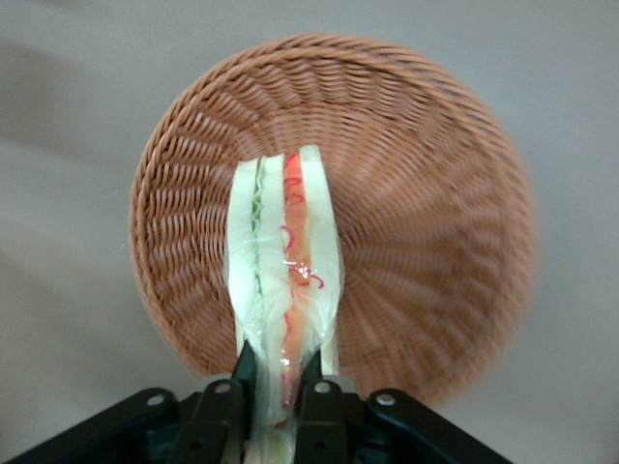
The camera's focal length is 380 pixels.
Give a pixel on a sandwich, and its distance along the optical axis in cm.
(286, 250), 14.9 centimetres

